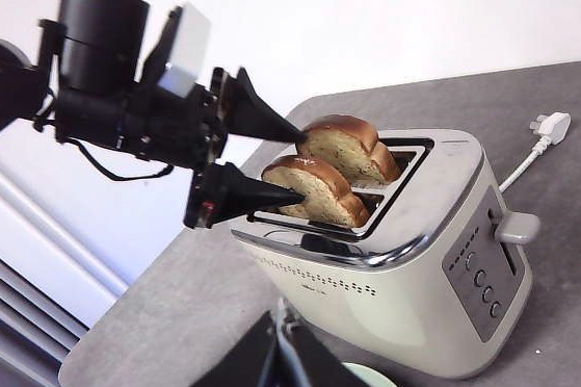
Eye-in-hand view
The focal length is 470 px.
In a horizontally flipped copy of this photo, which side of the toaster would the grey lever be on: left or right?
left
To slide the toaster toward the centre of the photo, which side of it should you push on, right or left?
right
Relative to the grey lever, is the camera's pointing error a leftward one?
yes
